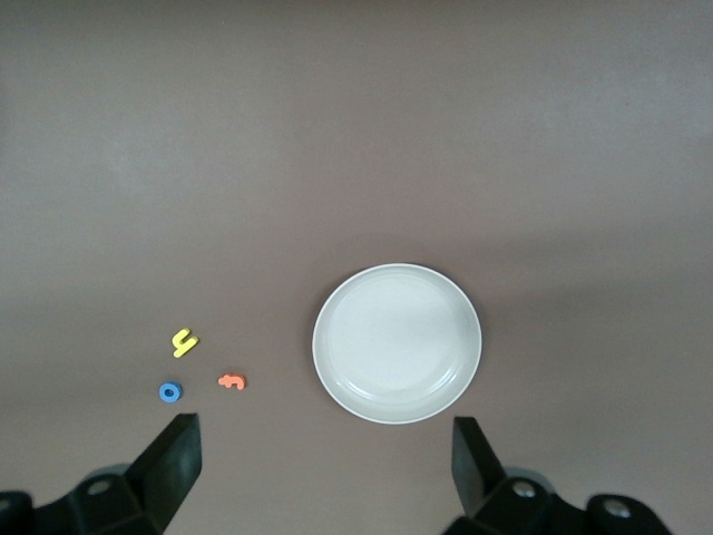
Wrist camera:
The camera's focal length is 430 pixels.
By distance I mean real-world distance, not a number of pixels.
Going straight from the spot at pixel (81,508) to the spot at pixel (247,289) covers 42.2 centimeters.
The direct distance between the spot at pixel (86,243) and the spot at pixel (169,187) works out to 12.1 centimeters.
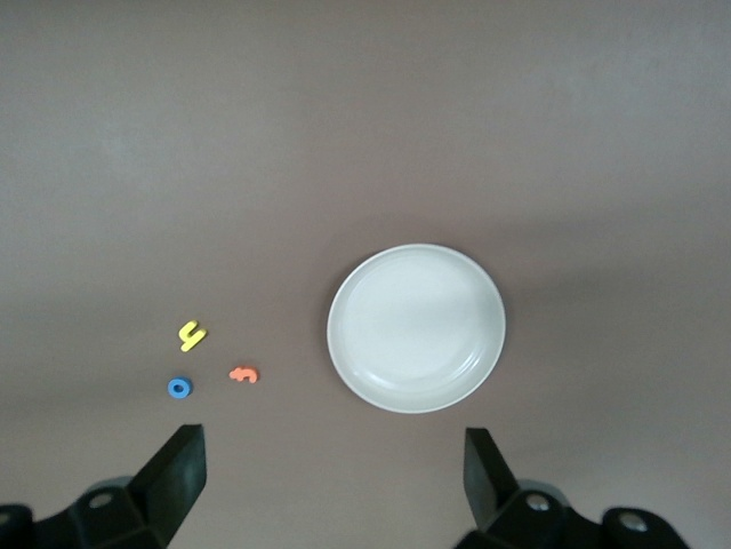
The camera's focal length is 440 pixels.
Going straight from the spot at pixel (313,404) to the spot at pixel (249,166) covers 28.6 centimeters.
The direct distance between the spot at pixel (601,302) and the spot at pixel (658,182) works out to 14.6 centimeters.
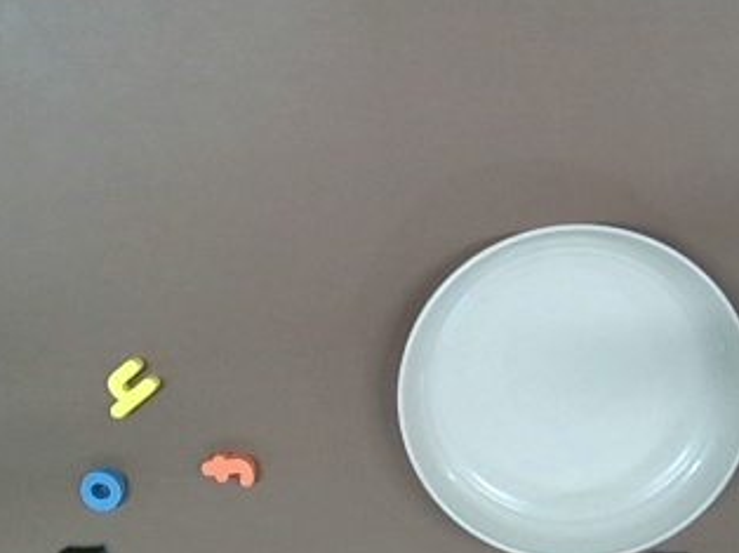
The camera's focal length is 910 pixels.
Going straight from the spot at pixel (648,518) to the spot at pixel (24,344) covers 37.9 centimeters.
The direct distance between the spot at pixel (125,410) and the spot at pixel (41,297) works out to 8.2 centimeters.
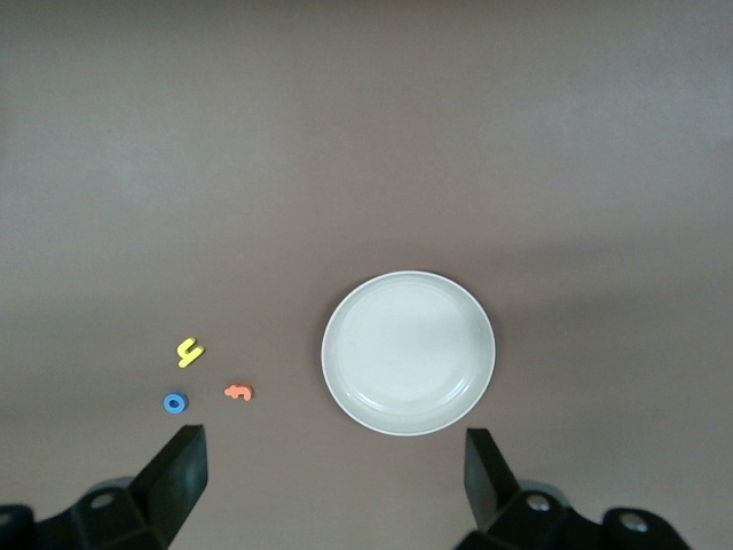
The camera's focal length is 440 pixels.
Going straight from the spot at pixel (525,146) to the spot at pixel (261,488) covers 52.2 centimeters.
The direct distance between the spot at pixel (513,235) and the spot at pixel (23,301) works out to 57.3 centimeters.
